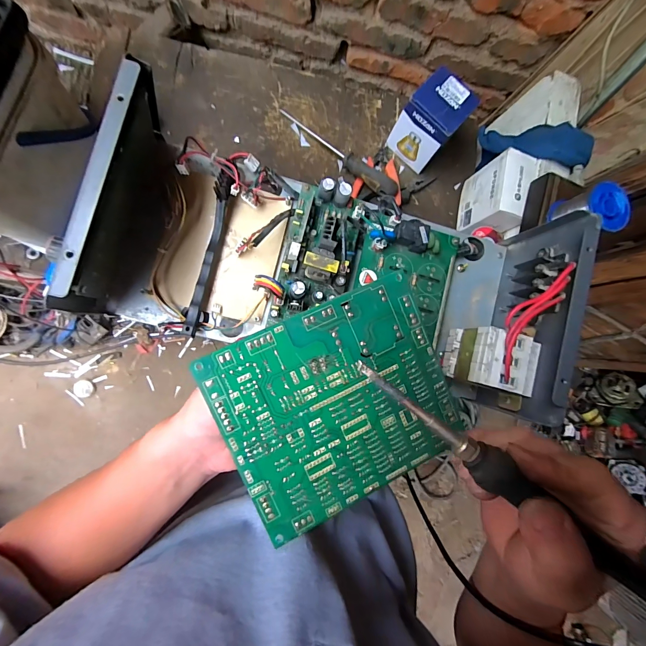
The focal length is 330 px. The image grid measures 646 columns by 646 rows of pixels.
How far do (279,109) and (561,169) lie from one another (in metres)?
0.455

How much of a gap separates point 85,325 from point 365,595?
1266 millimetres

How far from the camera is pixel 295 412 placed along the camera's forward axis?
195mm

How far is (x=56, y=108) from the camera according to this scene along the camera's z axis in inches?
14.34

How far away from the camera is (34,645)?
0.161 meters

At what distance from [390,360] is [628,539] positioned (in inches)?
5.96

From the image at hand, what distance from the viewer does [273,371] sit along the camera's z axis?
0.628 feet

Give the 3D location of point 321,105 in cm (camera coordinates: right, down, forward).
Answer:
(-0.2, -36.9, 55.8)

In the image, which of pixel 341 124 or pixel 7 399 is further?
pixel 7 399

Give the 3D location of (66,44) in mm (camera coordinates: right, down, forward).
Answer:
(-559, -607, 718)

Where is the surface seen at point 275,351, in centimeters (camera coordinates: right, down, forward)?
(-2.8, 1.7, 19.2)

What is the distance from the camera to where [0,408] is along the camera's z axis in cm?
116.7

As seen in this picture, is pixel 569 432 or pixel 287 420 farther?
pixel 569 432

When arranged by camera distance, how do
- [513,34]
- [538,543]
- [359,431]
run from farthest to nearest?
1. [513,34]
2. [359,431]
3. [538,543]

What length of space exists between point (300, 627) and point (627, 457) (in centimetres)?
145.0

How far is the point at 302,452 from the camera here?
19.7 centimetres

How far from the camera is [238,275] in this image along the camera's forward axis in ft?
1.140

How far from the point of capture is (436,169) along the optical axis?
59.0 cm

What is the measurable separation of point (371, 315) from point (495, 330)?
0.161 meters

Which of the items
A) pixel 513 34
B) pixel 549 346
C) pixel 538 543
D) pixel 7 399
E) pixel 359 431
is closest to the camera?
pixel 538 543

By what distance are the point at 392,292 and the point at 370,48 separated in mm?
696

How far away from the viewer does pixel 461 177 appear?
23.82 inches

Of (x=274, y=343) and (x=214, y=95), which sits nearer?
(x=274, y=343)
